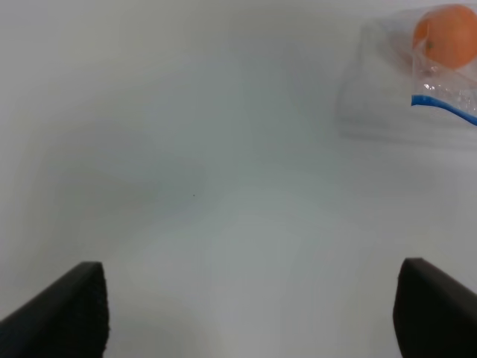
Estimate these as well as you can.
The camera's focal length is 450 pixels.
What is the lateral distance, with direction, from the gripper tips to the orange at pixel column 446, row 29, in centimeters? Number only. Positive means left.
-19.7
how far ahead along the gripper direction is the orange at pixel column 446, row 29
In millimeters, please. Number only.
364
